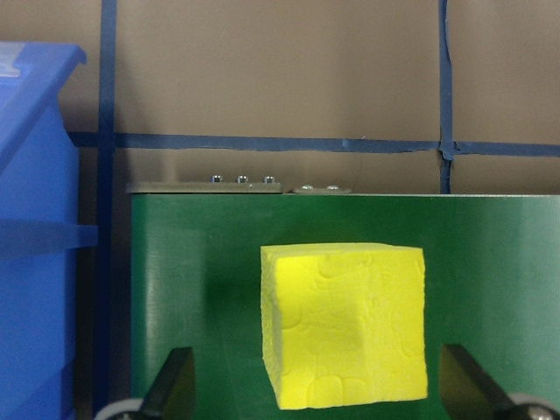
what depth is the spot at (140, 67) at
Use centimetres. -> Roughly 27.6 cm.
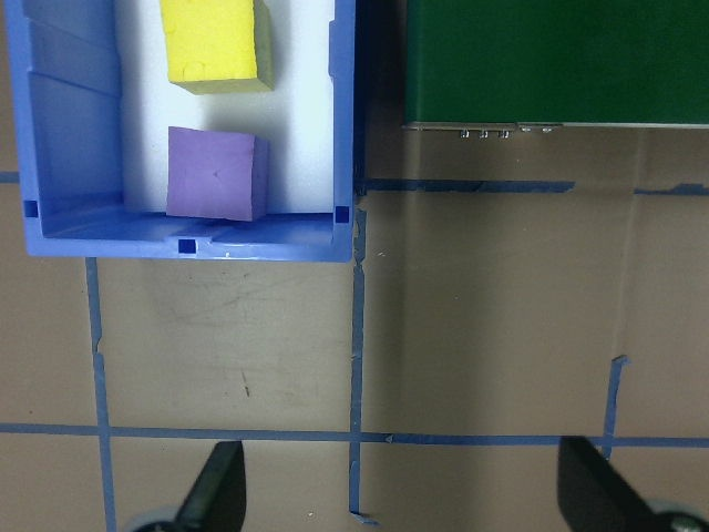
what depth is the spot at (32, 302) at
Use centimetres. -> Roughly 47.0 cm.
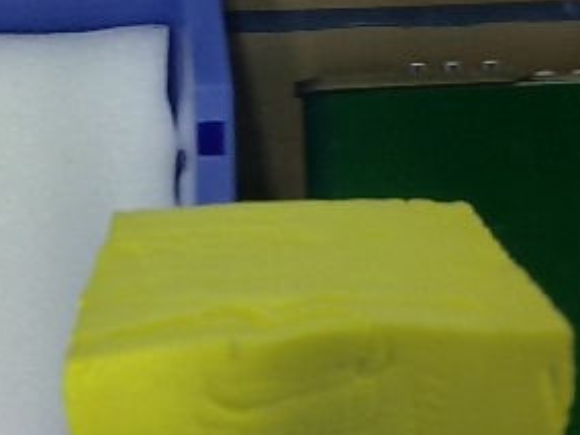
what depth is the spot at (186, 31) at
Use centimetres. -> Roughly 29.5 cm.
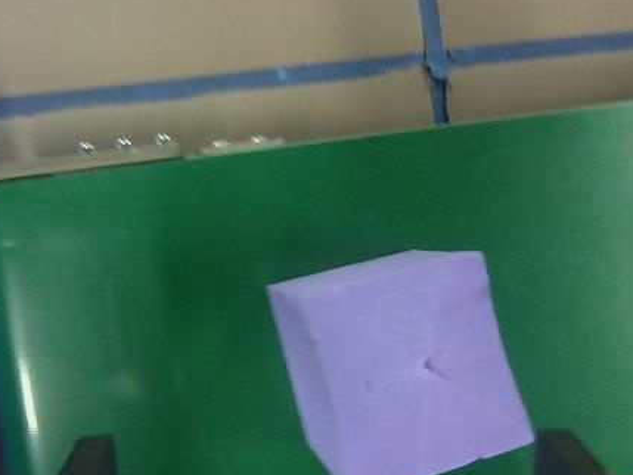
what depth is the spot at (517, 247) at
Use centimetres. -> Roughly 27.2 cm.
